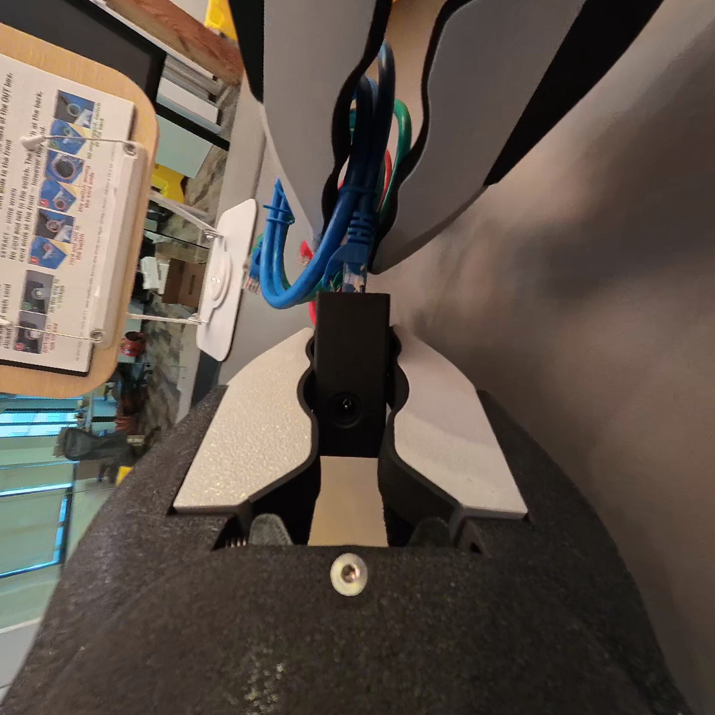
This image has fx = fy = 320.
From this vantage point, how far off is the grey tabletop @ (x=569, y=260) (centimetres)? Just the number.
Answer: 13.5
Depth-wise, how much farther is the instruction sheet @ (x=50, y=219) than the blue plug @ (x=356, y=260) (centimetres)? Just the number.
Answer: 20.0
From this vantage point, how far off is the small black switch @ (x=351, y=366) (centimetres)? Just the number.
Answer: 10.0
